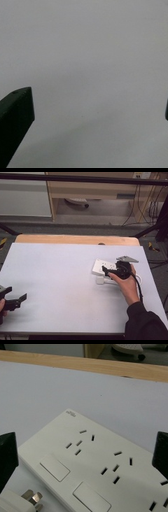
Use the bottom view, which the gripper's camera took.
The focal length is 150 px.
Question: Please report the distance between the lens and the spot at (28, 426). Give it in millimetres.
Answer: It's 211 millimetres away.

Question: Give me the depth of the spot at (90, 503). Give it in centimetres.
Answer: I'd estimate 11.9 centimetres.

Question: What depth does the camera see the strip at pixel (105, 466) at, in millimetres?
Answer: I'd estimate 140 millimetres.

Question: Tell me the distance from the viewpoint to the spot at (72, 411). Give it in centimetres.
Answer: That's 19.1 centimetres.

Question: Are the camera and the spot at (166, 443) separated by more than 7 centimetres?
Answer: Yes.

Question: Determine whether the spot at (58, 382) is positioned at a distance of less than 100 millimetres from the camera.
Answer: No.

